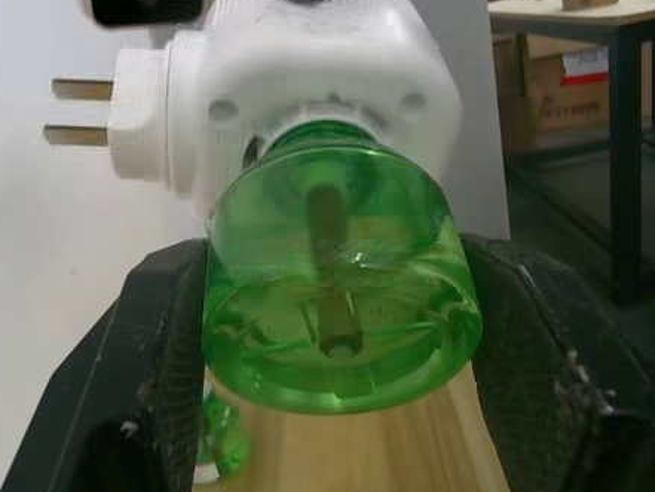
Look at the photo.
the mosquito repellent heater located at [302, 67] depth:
105 millimetres
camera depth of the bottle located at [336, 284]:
80 millimetres
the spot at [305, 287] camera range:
80 millimetres
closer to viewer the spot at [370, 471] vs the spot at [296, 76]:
the spot at [296, 76]
